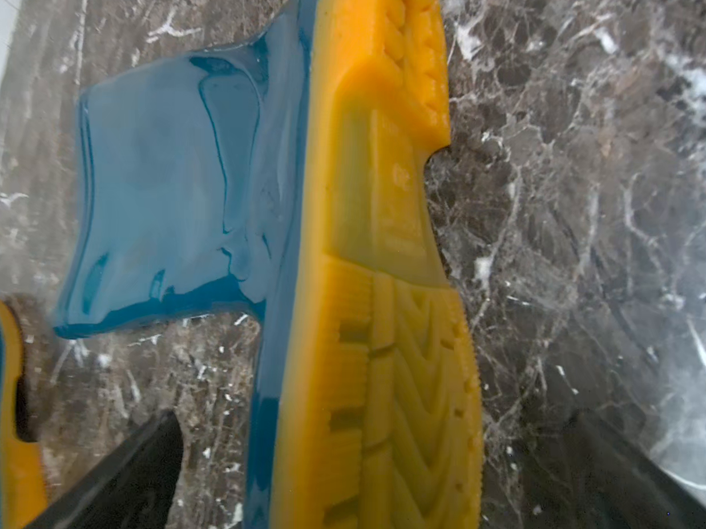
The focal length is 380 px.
**Question:** how much distance between gripper fingers and the yellow-orange sole at [378, 458]
Say it as you would aloud.
**Answer:** six millimetres

